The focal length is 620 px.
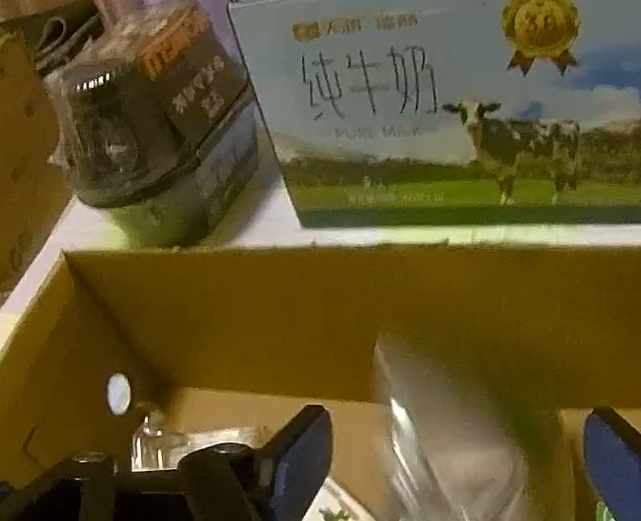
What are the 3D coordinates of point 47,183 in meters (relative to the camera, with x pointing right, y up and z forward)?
(-0.617, 0.169, 1.334)

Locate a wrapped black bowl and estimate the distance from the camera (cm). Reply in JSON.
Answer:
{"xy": [146, 131], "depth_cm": 46.5}

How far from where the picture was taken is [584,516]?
279mm

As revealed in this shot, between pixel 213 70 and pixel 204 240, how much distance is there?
14.6cm

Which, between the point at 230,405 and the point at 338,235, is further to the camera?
the point at 338,235

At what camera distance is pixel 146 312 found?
373mm

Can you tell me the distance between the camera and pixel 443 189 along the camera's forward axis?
1.497ft

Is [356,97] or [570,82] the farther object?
[356,97]

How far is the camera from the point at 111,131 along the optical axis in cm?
45.5

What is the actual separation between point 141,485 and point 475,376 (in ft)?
0.875

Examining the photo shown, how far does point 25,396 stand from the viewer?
1.050ft

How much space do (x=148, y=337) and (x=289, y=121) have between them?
18.1cm

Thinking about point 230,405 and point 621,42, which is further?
point 230,405

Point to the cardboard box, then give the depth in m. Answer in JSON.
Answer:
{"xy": [375, 309], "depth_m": 0.313}

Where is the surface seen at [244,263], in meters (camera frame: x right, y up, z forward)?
(-0.038, -0.001, 0.317)

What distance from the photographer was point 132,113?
1.501ft

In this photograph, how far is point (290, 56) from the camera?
16.38 inches

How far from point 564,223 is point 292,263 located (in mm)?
239

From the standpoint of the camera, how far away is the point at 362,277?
300 millimetres
